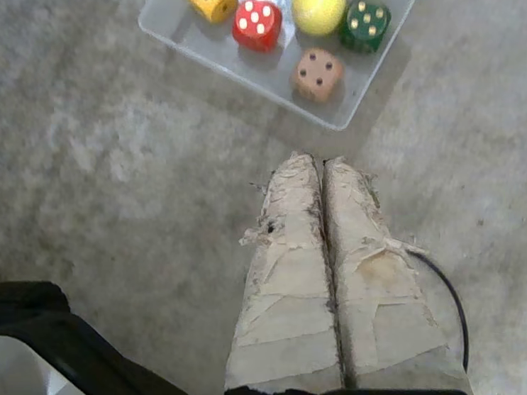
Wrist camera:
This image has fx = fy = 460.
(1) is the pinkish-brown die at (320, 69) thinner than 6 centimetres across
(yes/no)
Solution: Yes
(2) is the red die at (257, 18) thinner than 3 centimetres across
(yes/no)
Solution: No
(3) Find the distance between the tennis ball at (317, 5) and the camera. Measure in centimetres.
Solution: Around 51.3 centimetres
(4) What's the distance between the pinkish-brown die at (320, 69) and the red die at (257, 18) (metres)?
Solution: Around 0.093 metres
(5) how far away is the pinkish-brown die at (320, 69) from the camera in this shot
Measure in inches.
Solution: Around 20.4 inches
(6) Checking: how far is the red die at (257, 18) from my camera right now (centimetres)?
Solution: Around 52.2 centimetres
